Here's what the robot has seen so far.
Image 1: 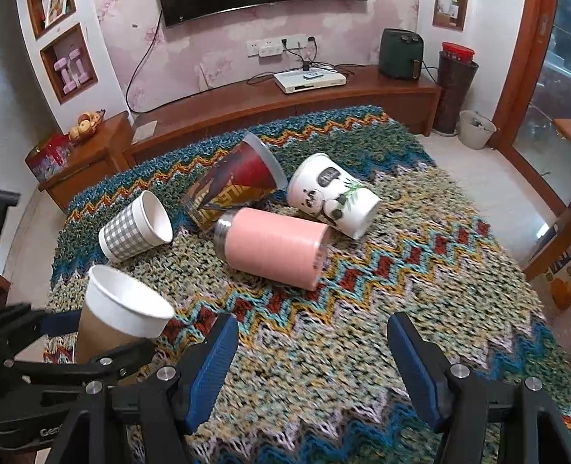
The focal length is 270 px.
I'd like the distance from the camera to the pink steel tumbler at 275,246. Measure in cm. That's 24.0 cm.
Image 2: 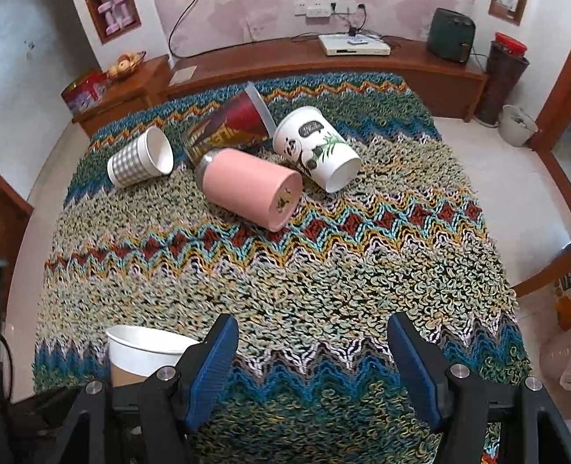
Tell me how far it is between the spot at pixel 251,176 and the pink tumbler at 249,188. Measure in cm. About 1.2 cm apart.
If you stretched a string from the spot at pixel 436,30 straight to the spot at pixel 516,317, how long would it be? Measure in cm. I get 151.2 cm.
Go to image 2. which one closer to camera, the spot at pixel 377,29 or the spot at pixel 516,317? I'd say the spot at pixel 516,317.
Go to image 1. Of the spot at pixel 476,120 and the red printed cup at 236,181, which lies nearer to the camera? Closer: the red printed cup at 236,181
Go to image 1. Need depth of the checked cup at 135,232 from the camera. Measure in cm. 28.3 cm or so.
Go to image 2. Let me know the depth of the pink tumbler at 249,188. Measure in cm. Depth: 25.4 cm.
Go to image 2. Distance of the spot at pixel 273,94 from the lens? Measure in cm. Somewhere near 43.0 cm.
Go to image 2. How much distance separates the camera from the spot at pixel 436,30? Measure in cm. It's about 98.4 cm away.
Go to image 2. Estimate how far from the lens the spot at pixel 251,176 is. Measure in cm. Looks like 25.5 cm.
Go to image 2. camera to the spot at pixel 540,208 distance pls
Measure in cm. 96.5 cm, roughly.
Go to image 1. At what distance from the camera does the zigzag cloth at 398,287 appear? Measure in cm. I'd say 25.8 cm.
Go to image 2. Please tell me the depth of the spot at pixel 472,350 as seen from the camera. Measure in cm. The camera is 20.0 cm from the spot at pixel 472,350.
